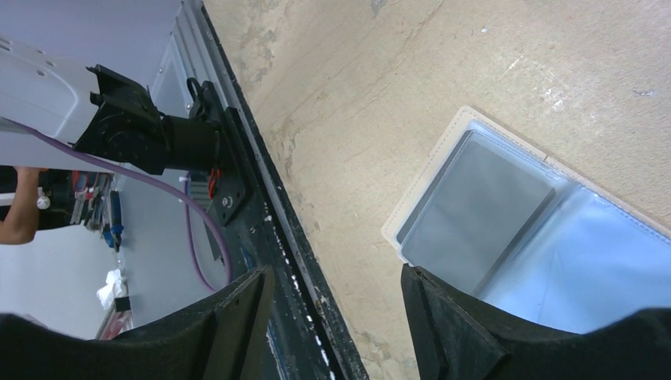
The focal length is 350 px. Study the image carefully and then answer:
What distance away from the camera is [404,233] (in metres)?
0.238

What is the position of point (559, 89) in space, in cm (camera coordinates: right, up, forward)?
(11.6, 5.2, 17.6)

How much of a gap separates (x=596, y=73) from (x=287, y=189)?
0.258 m

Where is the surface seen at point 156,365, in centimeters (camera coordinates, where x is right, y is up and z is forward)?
(-2.9, -2.8, 5.6)

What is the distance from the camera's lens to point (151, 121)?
13.68 inches

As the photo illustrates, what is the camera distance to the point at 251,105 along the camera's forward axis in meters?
0.405

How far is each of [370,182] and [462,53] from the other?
0.355 ft

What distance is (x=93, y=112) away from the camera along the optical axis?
31.2 cm

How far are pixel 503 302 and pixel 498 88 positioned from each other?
0.398ft

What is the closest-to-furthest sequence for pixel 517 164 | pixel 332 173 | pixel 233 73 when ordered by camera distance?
pixel 517 164
pixel 332 173
pixel 233 73

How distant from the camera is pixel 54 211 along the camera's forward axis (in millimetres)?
1447

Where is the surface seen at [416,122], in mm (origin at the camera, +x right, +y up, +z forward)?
(56, 46, 238)

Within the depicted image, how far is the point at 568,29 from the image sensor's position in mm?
174

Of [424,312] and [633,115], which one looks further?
[633,115]

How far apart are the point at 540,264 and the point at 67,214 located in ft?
5.926

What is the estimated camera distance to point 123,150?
1.120ft

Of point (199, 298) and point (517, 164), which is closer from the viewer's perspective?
point (517, 164)

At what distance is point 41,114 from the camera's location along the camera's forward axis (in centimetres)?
29.5

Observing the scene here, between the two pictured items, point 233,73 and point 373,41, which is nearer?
point 373,41

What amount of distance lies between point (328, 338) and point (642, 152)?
248mm

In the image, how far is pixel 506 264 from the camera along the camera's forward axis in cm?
18.5

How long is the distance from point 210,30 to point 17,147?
0.455 m

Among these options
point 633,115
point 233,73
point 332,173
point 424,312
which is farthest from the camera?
point 233,73
